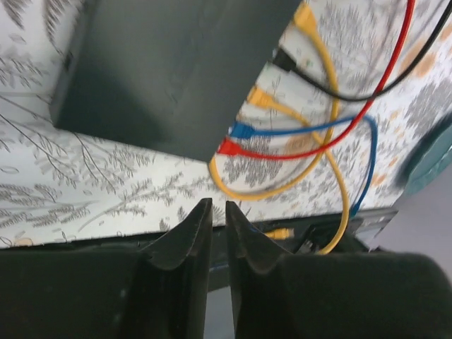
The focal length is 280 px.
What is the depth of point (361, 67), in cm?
27.1
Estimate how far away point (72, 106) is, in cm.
12.7
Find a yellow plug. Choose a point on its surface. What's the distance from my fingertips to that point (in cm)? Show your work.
Where the fingertips would meet: at (217, 205), depth ≈ 14.9 cm
Yellow plug: at (305, 21), depth ≈ 18.2 cm
Ahead = object depth - fingertip depth = 18.2 - 14.9 = 3.3 cm
Right of the fingertips ≈ 5.8 cm
Down from the fingertips ≈ -11.8 cm
Distance = √(ahead² + right² + down²) = √(3.3² + 5.8² + (-11.8)²) = 13.6 cm
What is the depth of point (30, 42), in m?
0.126
